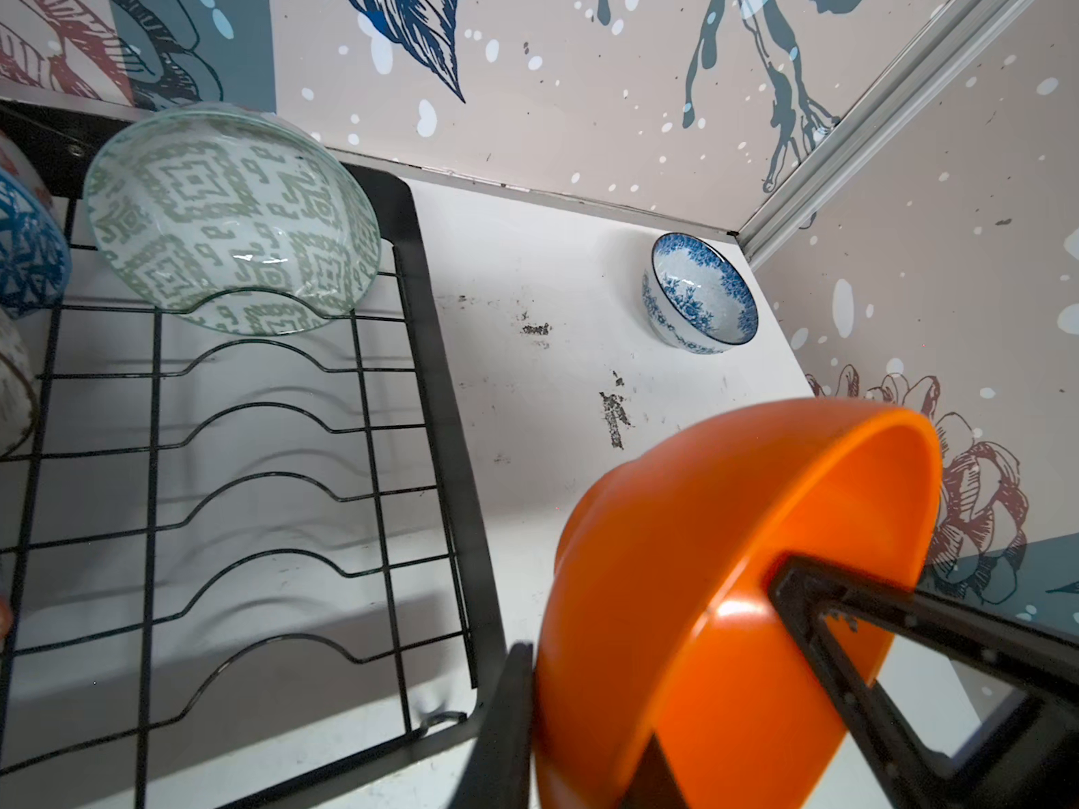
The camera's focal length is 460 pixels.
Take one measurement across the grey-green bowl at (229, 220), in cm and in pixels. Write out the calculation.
Real size ~ 11.0 cm
Opposite edges: (187, 320), (280, 119)
Size in the image = sqrt((280 - 187)**2 + (320 - 119)**2) = 221 px
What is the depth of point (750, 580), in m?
0.142
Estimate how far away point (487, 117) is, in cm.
42.1
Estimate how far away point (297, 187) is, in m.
0.260
